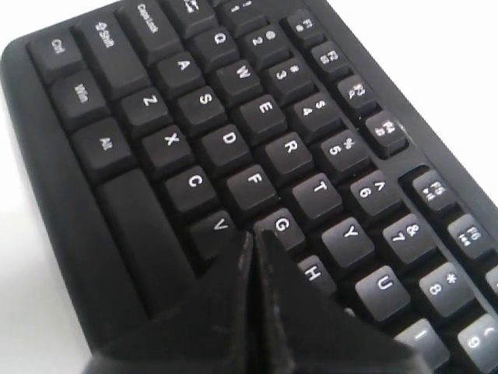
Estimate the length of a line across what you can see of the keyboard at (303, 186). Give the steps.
True size: about 16.6 cm
Edge pixels: (33, 186), (478, 186)
Size in the image = 478 - 33 = 445 px
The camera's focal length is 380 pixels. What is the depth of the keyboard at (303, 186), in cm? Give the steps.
Distance = focal length * true size / size in the image = 380 * 16.6 / 445 = 14.2 cm
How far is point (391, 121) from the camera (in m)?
0.151
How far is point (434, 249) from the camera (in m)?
0.134
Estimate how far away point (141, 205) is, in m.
0.135
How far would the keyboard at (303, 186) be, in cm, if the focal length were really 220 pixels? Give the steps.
Distance = focal length * true size / size in the image = 220 * 16.6 / 445 = 8.2 cm
